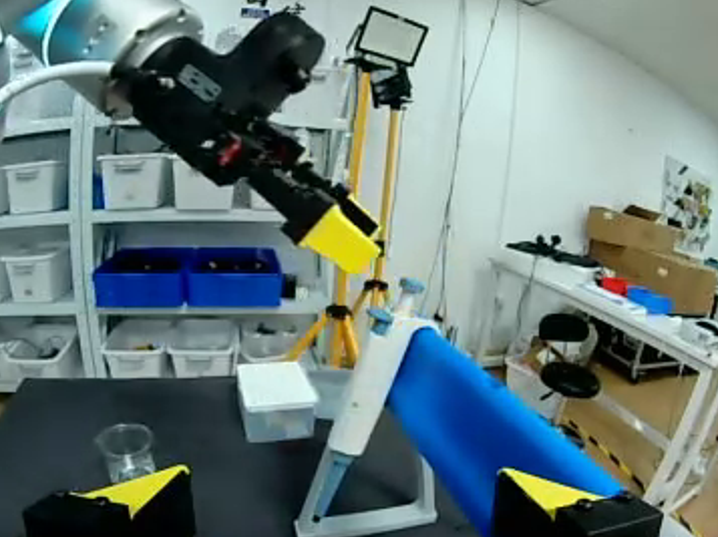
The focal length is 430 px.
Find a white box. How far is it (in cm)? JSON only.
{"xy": [278, 397], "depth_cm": 59.0}
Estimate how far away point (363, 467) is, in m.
0.557
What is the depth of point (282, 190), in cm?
21.1
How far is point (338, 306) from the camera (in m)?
1.852
